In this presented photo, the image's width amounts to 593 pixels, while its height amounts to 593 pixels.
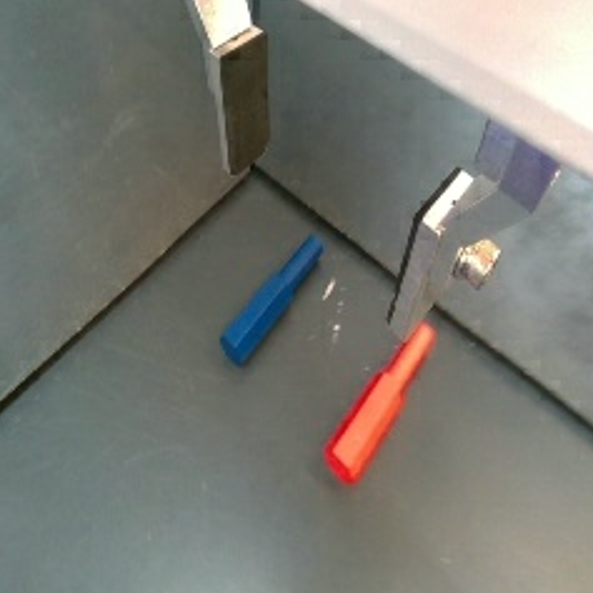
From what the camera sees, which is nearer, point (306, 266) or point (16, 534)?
point (16, 534)

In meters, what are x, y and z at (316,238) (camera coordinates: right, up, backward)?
(0.016, 0.034, -0.315)

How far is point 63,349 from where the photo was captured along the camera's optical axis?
280 millimetres

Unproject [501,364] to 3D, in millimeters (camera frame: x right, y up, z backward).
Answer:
(148, -37, -282)

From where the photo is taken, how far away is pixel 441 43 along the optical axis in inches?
2.71

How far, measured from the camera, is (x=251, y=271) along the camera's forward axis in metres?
0.32

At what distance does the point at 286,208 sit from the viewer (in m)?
0.35

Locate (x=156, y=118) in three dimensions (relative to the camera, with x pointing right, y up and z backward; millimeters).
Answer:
(-112, 107, -312)

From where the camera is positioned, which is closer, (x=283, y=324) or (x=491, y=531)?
(x=491, y=531)

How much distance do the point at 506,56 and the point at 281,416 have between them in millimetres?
219

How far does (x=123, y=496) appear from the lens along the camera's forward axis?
0.23 metres

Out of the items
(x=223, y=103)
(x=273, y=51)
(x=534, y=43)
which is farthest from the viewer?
(x=273, y=51)

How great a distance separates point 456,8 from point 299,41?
309 mm

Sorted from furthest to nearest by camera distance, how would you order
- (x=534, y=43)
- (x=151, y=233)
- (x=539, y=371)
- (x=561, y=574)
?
1. (x=151, y=233)
2. (x=539, y=371)
3. (x=561, y=574)
4. (x=534, y=43)

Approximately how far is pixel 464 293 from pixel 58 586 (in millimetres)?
291

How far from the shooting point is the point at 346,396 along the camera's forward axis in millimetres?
267

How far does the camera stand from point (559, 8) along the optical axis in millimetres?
61

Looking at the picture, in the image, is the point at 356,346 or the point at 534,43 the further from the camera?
the point at 356,346

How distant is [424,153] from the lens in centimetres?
30.0

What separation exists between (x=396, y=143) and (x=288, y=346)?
0.481ft

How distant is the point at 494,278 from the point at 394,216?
0.08m

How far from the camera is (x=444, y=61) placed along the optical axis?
6.9 cm

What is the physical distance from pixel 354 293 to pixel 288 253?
0.06 metres
